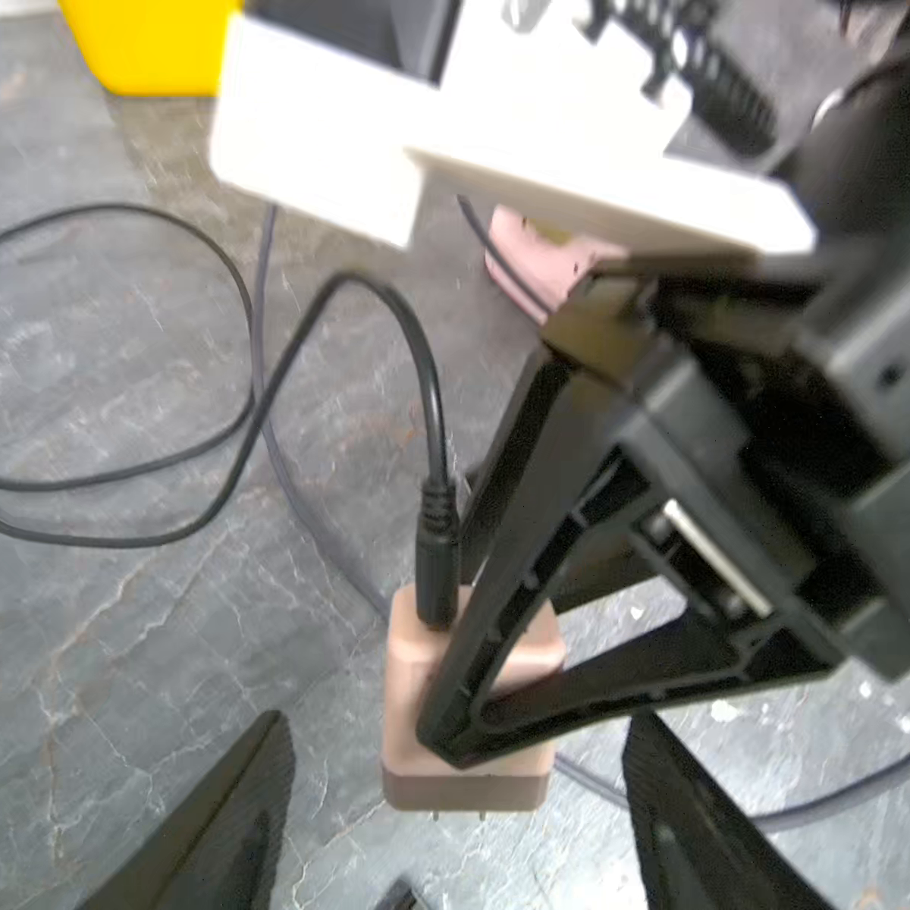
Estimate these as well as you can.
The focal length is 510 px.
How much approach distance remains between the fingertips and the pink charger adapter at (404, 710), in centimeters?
around 1.5 cm
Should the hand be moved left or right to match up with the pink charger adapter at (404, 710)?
left
